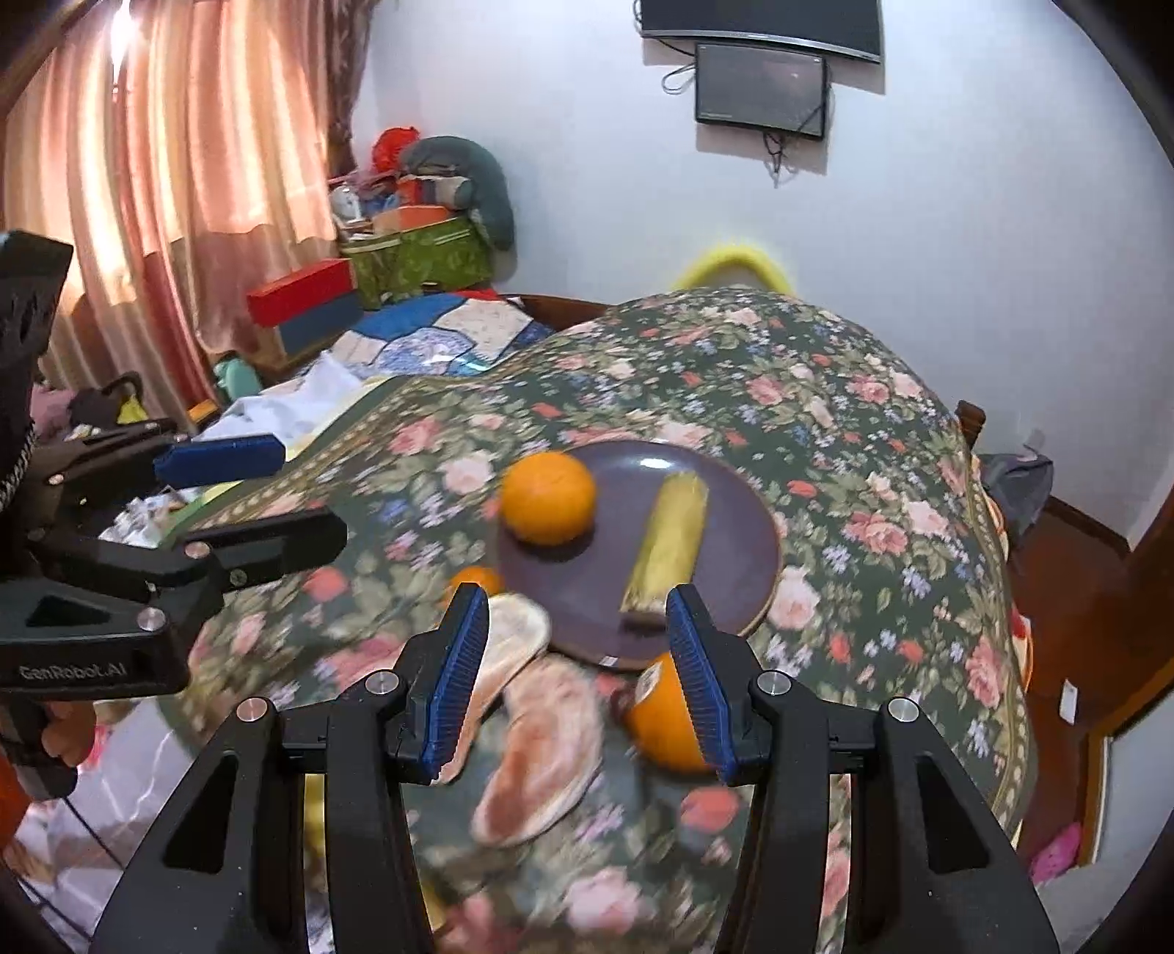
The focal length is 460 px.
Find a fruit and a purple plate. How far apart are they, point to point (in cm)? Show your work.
Fruit: pixel (548, 492), depth ≈ 28.4 cm
Purple plate: pixel (580, 581), depth ≈ 28.9 cm
Gap in the image plane ≈ 6.1 cm
Depth gap = 28.9 - 28.4 = 0.5 cm
Straight-line distance = √(gap in the image plane² + depth gap²) = √(6.1² + 0.5²) = 6.1 cm
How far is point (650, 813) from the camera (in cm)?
17.4
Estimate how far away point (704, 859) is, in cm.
15.2
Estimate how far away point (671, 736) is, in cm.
16.9
